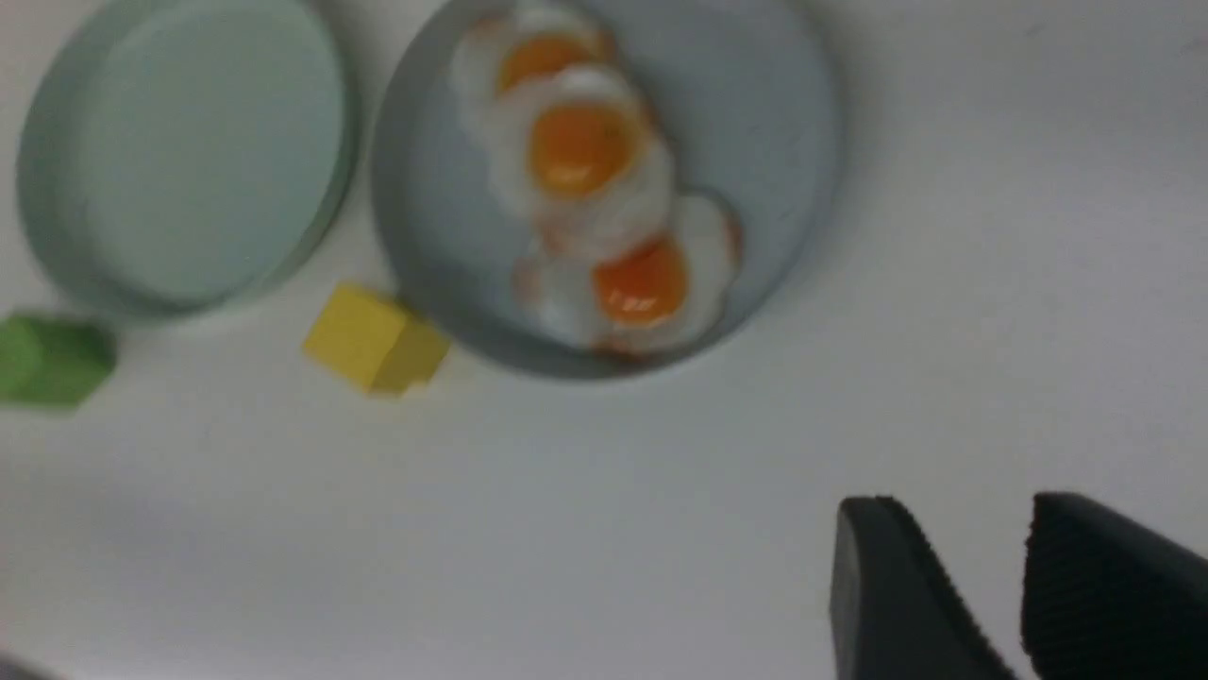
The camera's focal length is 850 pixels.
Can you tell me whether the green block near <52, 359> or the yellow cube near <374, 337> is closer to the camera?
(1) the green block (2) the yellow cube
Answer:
(2) the yellow cube
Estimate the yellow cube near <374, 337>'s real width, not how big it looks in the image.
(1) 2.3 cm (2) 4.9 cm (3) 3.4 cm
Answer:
(2) 4.9 cm
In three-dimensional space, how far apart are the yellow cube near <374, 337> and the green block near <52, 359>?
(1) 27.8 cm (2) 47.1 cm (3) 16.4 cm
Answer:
(3) 16.4 cm
